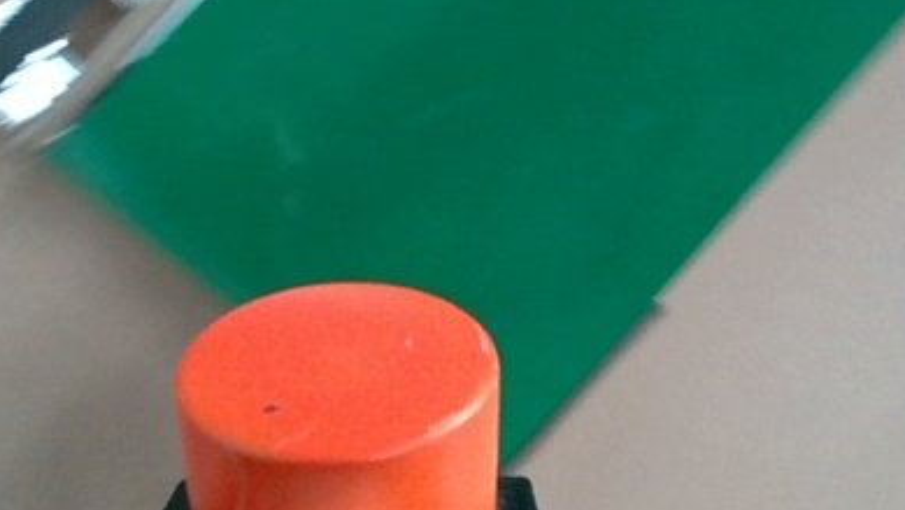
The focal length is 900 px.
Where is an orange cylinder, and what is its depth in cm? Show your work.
Location: (336, 401)
Edges: (191, 508), (494, 508)
Size in the image = 494 - 191 = 303 px
Actual size ≈ 4.1 cm
Distance from the camera = focal length * actual size / size in the image = 900 * 4.1 / 303 = 12.2 cm
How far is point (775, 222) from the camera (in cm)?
35.3
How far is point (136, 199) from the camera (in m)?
0.210
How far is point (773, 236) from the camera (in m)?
0.355
